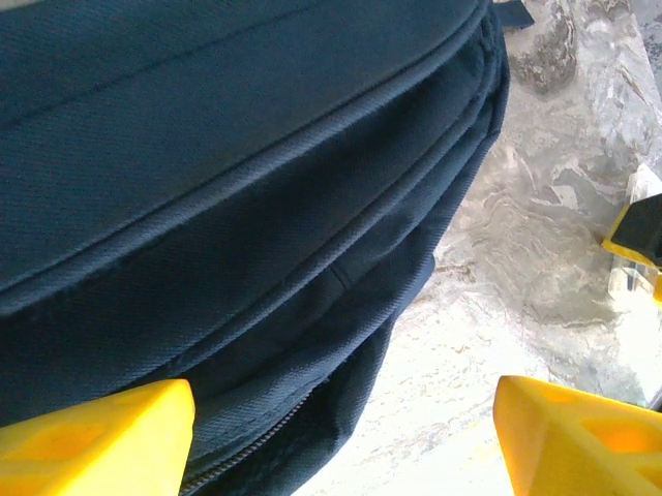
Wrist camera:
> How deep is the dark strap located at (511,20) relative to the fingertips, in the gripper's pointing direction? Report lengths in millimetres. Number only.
289
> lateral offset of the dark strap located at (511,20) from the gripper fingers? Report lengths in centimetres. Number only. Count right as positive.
13.1
